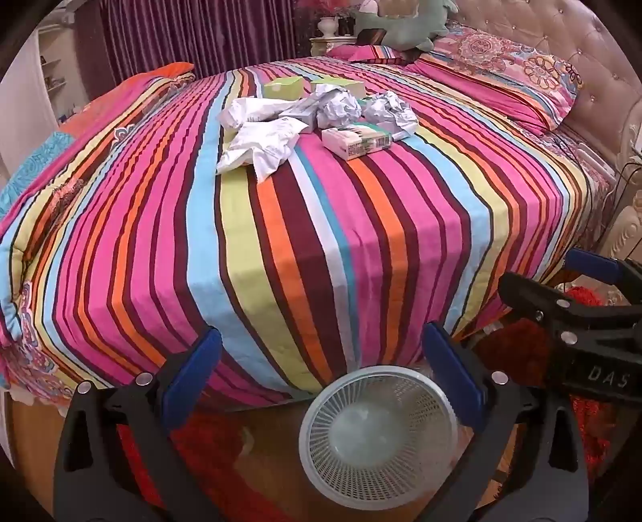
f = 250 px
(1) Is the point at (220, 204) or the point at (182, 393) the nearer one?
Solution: the point at (182, 393)
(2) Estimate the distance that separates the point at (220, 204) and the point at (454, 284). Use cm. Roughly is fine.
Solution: 27 centimeters
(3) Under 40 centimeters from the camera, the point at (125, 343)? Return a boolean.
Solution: true
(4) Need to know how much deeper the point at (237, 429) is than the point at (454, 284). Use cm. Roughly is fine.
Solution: 13 centimeters
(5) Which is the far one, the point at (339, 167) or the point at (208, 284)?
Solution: the point at (339, 167)
